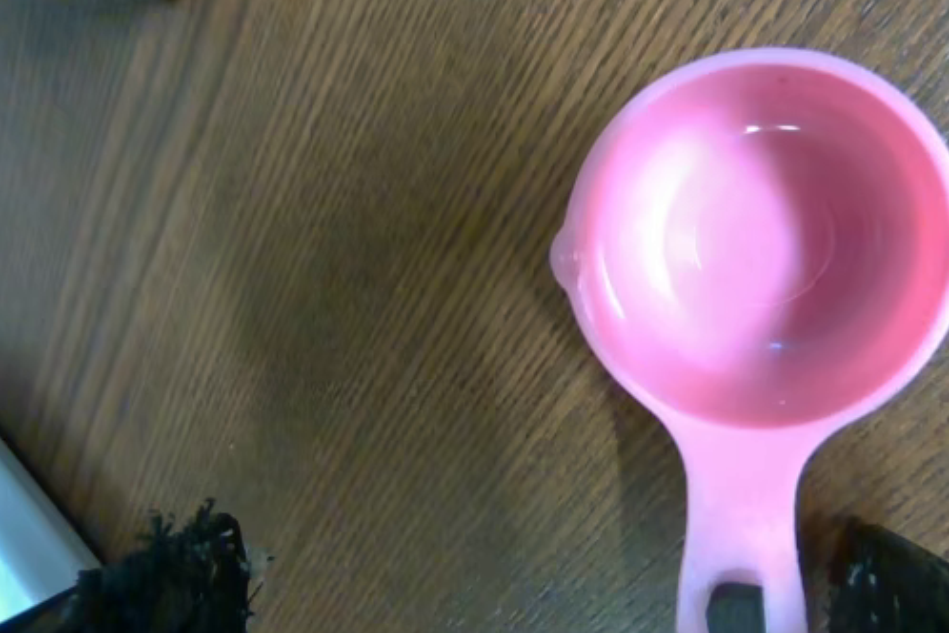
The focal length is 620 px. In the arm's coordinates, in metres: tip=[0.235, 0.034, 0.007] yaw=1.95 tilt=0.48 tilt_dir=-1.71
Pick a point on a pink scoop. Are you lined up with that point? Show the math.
Pink scoop: at (774, 248)
Spot straight below the gripper: (598, 494)
Gap right in the image ≈ 0.027 m
Gap up in the image ≈ 0.046 m
Image right, in the arm's axes = (cos(yaw), sin(yaw)) = (cos(1.95), sin(1.95)) = (-0.370, 0.929)
Image up, in the arm's axes = (-sin(yaw), cos(yaw)) = (-0.929, -0.370)
Move = gap right × image right + gap up × image up = 0.027 × (-0.370, 0.929) + 0.046 × (-0.929, -0.370) = (-0.053, 0.008) m
Target = tip + move = (0.235, 0.034) + (-0.053, 0.008) = (0.182, 0.042) m
Distance to move = √((-0.053)² + 0.008²) = 0.054 m
Lined up (within 0.02 m)? 0.054 ≥ 0.02, so no
